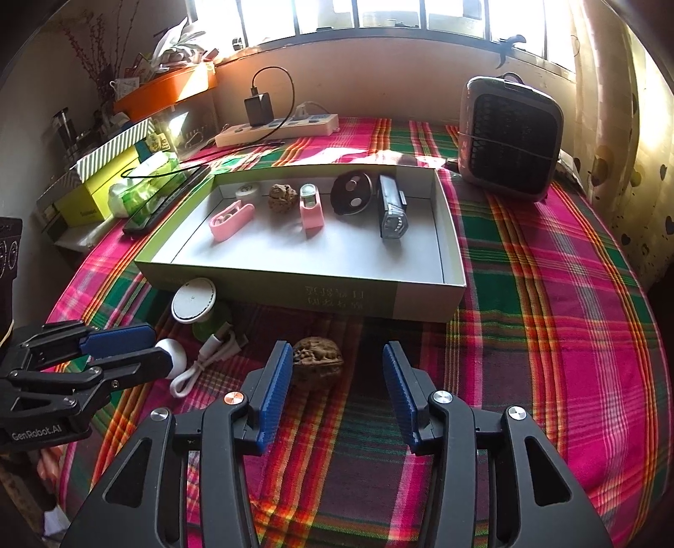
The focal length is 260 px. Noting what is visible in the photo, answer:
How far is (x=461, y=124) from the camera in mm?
223

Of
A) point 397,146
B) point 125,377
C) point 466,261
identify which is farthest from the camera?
point 397,146

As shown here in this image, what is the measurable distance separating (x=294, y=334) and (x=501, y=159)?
26.1 cm

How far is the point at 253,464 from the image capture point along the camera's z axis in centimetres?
10.7

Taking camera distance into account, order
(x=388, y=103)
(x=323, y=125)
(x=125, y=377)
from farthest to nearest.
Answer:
(x=388, y=103), (x=323, y=125), (x=125, y=377)

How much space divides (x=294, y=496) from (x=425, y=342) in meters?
0.11

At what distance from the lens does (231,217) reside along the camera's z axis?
0.22 meters

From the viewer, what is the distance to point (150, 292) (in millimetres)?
197

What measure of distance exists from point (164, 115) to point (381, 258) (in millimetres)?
585

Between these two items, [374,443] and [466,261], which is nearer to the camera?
[374,443]

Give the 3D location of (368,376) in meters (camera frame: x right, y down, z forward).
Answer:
(0.018, 0.052, 0.137)

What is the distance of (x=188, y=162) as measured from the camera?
17.17 inches

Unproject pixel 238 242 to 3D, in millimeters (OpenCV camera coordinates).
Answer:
(-88, -37, 222)

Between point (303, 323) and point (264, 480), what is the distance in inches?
3.89

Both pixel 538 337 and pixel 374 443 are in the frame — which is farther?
pixel 538 337

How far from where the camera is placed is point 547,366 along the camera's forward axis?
11.9cm

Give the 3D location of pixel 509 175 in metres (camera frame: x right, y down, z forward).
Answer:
(0.186, -0.114, 0.214)

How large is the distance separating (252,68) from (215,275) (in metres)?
0.61

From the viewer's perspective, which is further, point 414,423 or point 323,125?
point 323,125

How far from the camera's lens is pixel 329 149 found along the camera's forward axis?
34.7 cm

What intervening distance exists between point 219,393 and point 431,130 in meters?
0.51

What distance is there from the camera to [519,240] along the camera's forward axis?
0.20 m

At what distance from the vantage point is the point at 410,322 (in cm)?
15.5
